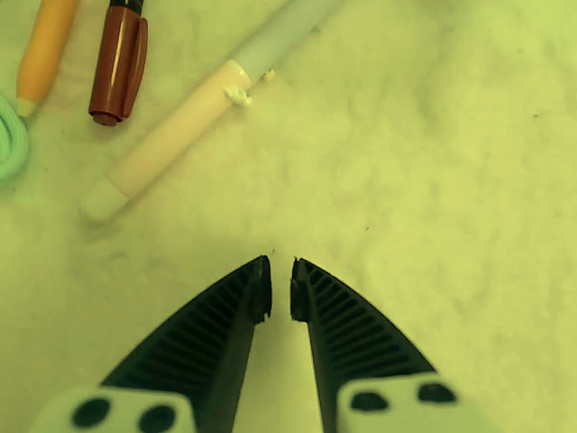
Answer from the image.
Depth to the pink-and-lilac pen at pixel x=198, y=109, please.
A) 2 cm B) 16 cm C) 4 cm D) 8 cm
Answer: B
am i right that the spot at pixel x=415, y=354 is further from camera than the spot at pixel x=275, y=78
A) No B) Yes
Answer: A
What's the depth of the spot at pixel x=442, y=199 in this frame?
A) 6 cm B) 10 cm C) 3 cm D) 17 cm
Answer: D
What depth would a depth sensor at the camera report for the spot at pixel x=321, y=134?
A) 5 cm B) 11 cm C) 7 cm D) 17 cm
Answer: D
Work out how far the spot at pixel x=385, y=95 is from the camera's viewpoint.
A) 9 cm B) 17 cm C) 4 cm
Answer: B
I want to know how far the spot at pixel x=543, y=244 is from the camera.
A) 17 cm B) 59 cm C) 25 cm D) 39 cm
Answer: A
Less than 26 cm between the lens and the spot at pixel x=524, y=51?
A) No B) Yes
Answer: B
